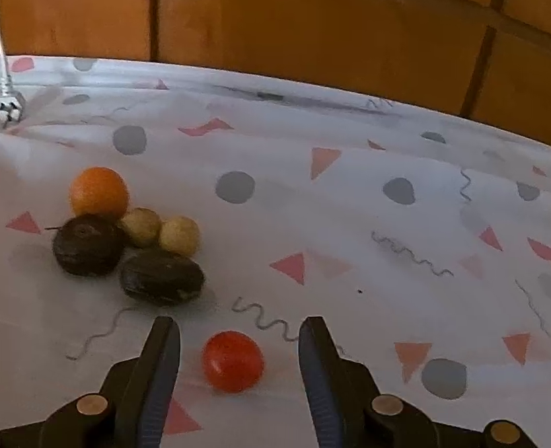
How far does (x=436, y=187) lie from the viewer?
0.334 m

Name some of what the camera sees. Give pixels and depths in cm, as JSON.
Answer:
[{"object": "orange", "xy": [99, 192], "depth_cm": 23.7}, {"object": "small red tomato", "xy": [234, 361], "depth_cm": 17.7}]

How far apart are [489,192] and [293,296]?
21.7 cm

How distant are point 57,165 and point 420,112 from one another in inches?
14.89

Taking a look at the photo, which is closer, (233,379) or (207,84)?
(233,379)

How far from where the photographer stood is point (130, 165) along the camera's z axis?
1.008 ft

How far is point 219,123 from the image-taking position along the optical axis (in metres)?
0.376

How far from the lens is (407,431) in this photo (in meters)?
0.070

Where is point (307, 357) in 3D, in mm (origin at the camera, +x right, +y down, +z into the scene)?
(9, 36, 106)

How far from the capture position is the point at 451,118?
0.437 meters

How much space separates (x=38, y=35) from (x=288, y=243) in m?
0.423

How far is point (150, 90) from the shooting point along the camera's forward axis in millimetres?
409

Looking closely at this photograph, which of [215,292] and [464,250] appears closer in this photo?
[215,292]

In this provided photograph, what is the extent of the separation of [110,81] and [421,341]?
411 mm

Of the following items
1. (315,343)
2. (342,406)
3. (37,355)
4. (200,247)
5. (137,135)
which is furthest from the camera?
(137,135)

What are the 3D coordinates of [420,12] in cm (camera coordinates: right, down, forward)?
(16.5, -23.0, 38.5)

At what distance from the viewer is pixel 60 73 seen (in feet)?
1.339

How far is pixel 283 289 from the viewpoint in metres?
0.242
